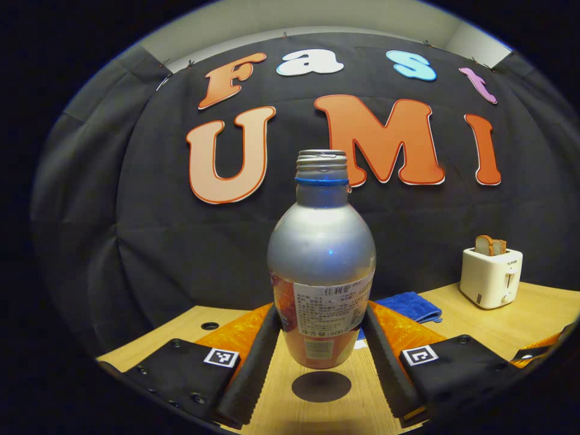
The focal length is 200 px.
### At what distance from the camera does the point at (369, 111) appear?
Roughly 477 mm.

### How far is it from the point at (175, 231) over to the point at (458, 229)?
Best guess: 943 mm.

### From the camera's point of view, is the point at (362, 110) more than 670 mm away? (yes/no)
no

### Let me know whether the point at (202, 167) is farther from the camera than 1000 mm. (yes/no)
no

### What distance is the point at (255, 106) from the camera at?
About 548 mm.

